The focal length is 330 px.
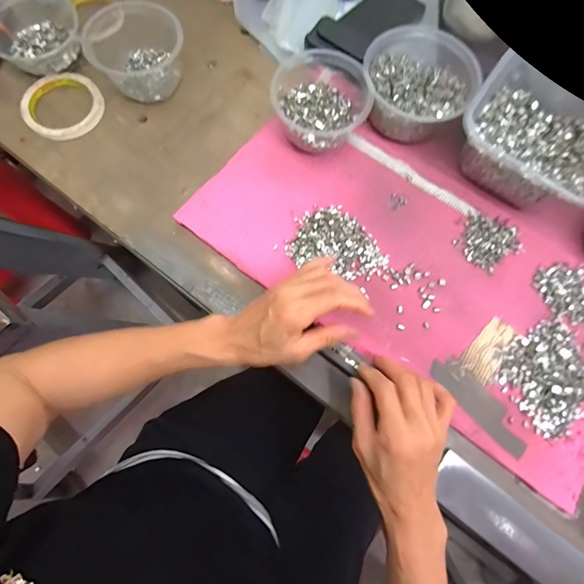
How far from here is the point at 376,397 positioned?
29.4 centimetres

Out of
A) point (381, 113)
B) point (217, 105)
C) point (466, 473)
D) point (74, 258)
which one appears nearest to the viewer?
point (466, 473)

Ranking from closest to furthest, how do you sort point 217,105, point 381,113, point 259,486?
point 381,113
point 217,105
point 259,486

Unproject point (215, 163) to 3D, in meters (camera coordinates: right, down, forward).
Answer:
(-0.097, -0.164, 0.422)

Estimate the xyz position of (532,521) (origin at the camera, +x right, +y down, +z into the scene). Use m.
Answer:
(0.237, 0.226, 0.327)

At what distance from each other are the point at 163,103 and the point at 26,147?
0.18 m

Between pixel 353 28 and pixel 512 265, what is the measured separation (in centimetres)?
38.9

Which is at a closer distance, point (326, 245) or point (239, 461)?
point (326, 245)

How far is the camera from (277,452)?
1.935ft

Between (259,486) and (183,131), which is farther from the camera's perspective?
(259,486)

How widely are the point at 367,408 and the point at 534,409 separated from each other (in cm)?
19.7

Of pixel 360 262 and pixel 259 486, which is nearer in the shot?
pixel 360 262

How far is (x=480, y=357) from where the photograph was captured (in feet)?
1.21

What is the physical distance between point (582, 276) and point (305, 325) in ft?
1.16

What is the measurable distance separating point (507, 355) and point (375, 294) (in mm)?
159

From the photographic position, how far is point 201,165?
42.3cm

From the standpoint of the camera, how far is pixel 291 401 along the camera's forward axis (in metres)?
0.62

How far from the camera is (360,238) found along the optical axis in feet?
1.29

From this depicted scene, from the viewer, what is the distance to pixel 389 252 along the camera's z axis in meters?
0.40

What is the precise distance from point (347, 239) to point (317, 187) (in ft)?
0.26

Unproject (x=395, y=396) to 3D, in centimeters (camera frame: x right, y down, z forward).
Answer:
(9.0, 9.0, 28.7)

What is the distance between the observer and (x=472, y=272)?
39.3cm

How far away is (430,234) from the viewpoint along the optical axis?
40.4 cm
